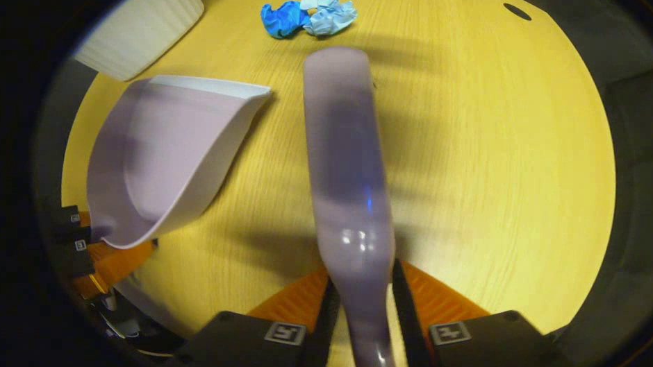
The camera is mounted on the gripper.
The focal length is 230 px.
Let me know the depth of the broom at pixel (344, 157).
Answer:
About 94mm.
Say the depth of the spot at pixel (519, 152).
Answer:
About 127mm.
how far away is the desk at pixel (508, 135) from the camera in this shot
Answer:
About 129mm.
